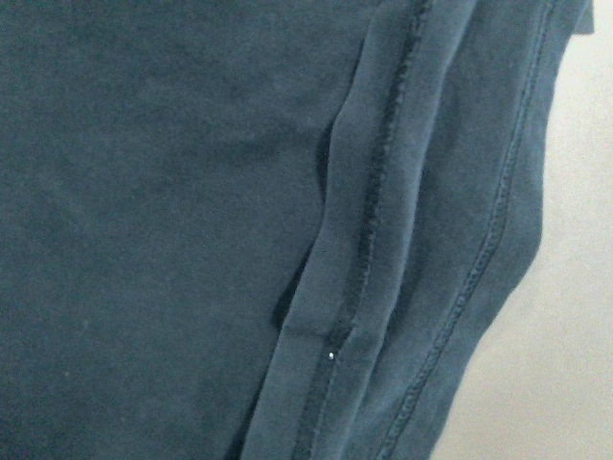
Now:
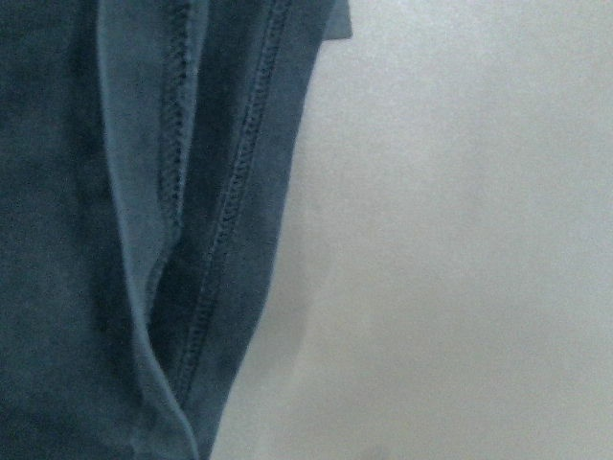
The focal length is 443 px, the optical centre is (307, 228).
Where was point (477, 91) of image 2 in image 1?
out of view
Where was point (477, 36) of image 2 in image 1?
out of view
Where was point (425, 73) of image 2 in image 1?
out of view
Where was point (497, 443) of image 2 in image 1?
out of view
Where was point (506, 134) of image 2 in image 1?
out of view
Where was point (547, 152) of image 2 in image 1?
out of view
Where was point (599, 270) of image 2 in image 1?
out of view
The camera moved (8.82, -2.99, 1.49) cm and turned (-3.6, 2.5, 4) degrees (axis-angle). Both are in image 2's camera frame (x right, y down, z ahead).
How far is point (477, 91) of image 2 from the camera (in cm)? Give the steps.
Same point in image 1: out of view, so can't triangulate
Depth by eye ≈ 17.3 cm
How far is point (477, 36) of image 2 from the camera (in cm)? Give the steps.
Same point in image 1: out of view, so can't triangulate
Depth by eye ≈ 17.1 cm
